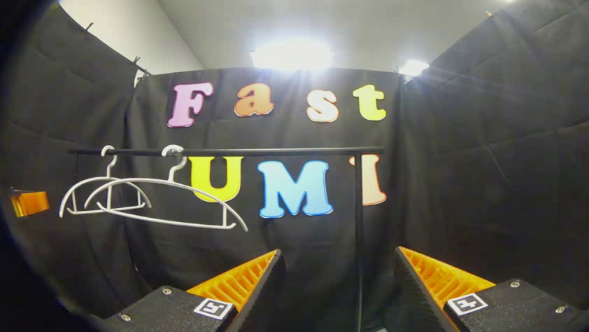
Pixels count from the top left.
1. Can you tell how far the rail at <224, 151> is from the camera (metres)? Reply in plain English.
That's 0.48 m.
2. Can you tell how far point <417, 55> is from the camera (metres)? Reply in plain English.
That's 2.73 m.
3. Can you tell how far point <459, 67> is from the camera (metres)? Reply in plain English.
That's 0.69 m.
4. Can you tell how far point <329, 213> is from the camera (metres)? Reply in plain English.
That's 1.11 m.
